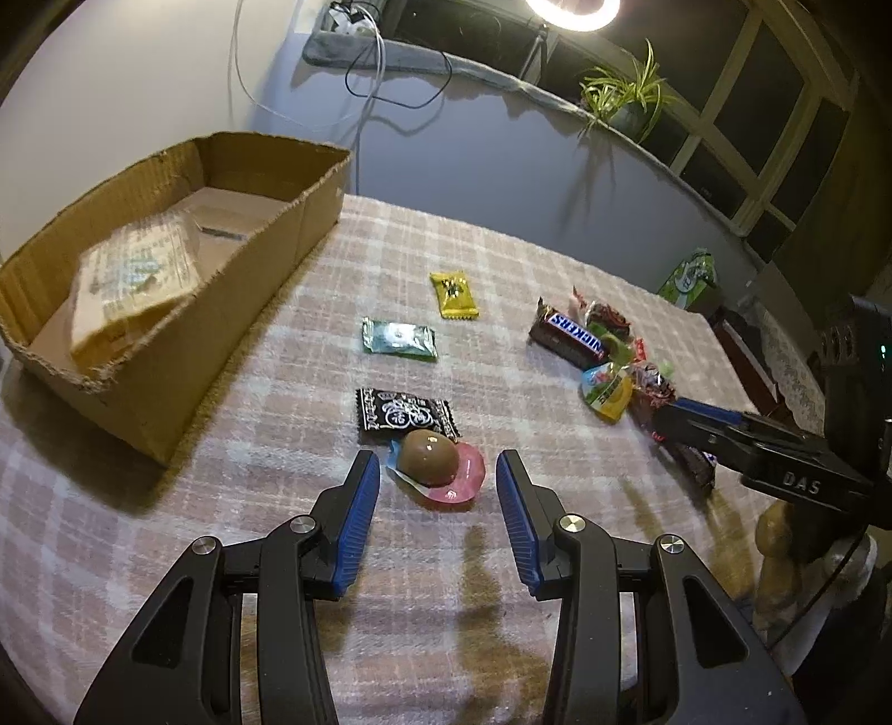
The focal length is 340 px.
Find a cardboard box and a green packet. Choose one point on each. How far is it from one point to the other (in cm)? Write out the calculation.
Cardboard box: pixel (266, 280), depth ≈ 16.7 cm
Green packet: pixel (399, 339), depth ≈ 19.9 cm
Gap across the image ≈ 7.8 cm
Depth gap = 19.9 - 16.7 = 3.2 cm
Straight-line distance = √(gap across the image² + depth gap²) = √(7.8² + 3.2²) = 8.4 cm
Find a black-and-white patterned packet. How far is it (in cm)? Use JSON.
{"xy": [405, 415], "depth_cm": 15.9}
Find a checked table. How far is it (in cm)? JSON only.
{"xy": [251, 479], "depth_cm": 12.3}
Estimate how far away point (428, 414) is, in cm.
16.7
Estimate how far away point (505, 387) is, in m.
0.209
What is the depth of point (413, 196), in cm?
68.1
